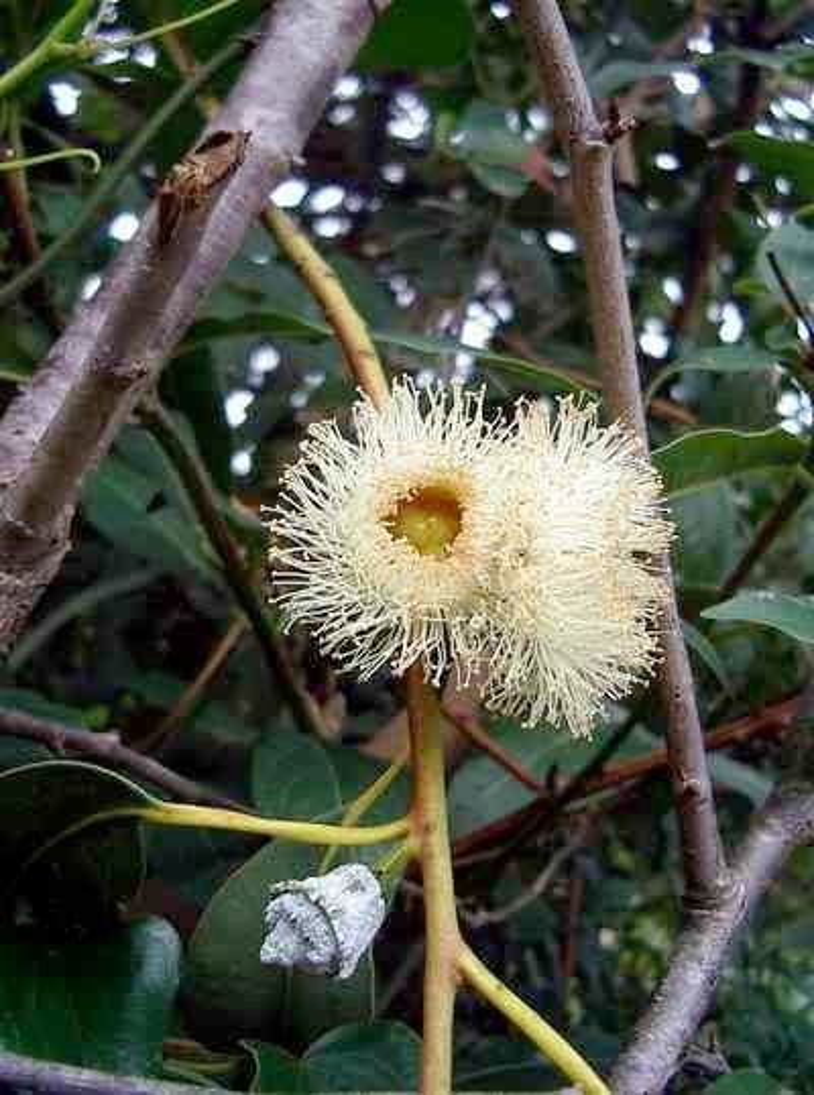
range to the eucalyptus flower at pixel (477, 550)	335mm
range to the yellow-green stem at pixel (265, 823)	301mm
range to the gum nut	289mm
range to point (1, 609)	320mm
